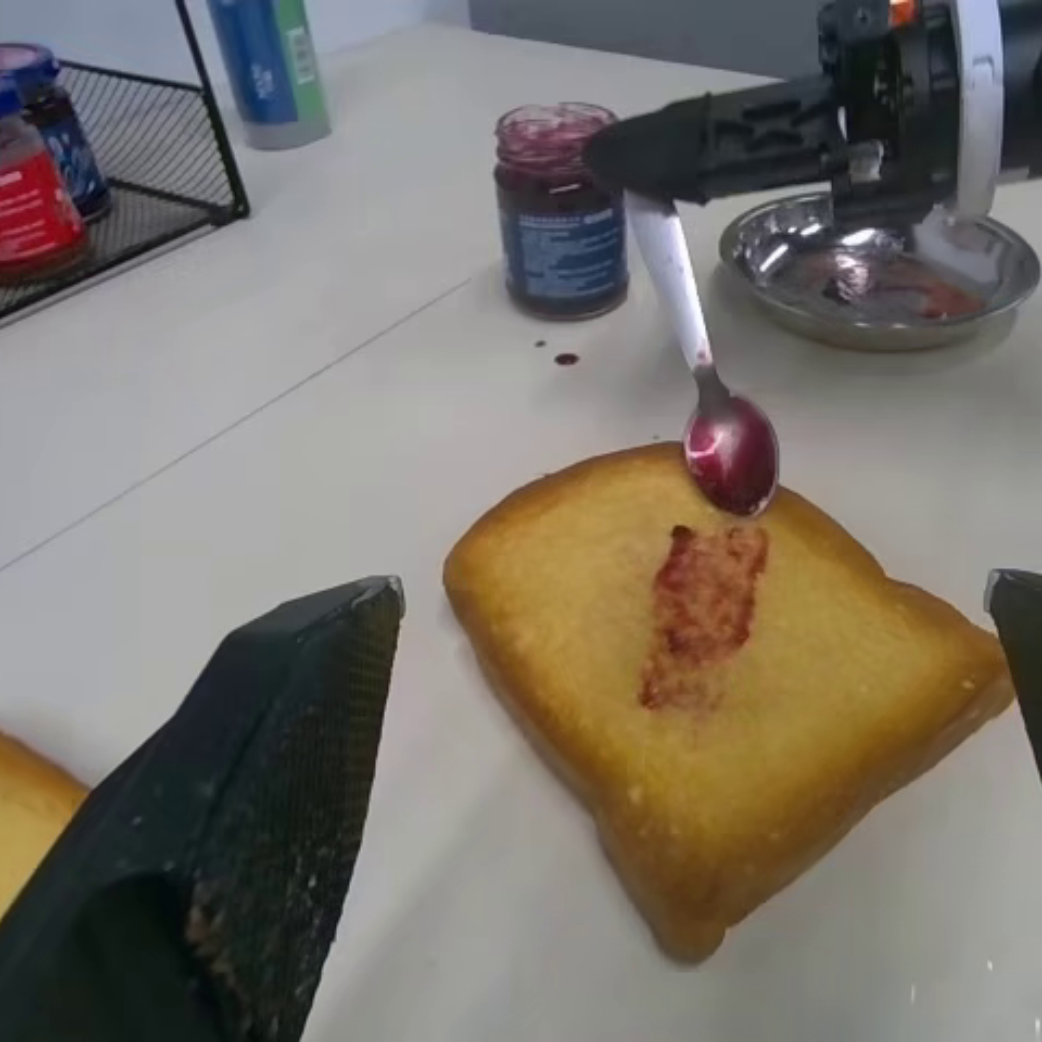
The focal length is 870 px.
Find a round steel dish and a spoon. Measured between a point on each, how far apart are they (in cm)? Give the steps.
Round steel dish: pixel (943, 281), depth ≈ 40.1 cm
Spoon: pixel (730, 439), depth ≈ 24.9 cm
Difference in the image plane ≈ 15.0 cm
Depth difference = 40.1 − 24.9 = 15.2 cm
Straight-line distance = √(difference in the image plane² + depth difference²) = √(15.0² + 15.2²) = 21.4 cm
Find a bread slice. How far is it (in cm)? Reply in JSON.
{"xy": [730, 682], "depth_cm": 21.3}
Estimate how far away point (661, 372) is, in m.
0.355
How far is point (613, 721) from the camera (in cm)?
20.6
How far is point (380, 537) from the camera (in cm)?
28.0
